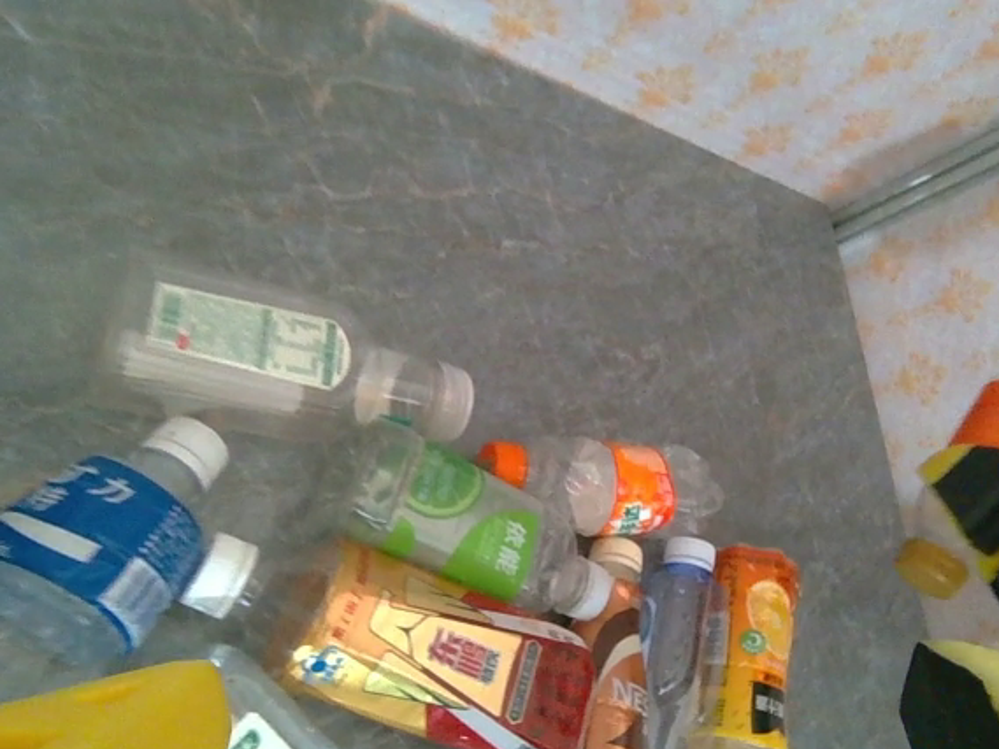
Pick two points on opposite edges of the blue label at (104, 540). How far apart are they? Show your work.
Physical size: about 5.8 cm
Opposite edges: (33, 492), (182, 592)
Size in pixels = sqrt((182 - 33)^2 + (592 - 492)^2) = 179 px
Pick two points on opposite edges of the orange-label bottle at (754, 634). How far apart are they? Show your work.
Physical size: about 11.9 cm
Opposite edges: (749, 743), (758, 550)
Size in pixels = sqrt((758 - 749)^2 + (743 - 550)^2) = 193 px
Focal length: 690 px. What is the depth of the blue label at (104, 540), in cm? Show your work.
Distance from the camera = focal length * physical size / size in pixels = 690 * 5.8 / 179 = 22.4 cm
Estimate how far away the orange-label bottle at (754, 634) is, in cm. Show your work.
Distance from the camera = focal length * physical size / size in pixels = 690 * 11.9 / 193 = 42.5 cm
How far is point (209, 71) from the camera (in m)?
0.36
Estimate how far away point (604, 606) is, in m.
0.39
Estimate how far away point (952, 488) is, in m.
0.41
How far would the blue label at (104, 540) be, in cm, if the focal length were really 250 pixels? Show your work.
Distance from the camera = focal length * physical size / size in pixels = 250 * 5.8 / 179 = 8.1 cm
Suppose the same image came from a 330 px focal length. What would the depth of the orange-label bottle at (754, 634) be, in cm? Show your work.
Distance from the camera = focal length * physical size / size in pixels = 330 * 11.9 / 193 = 20.3 cm
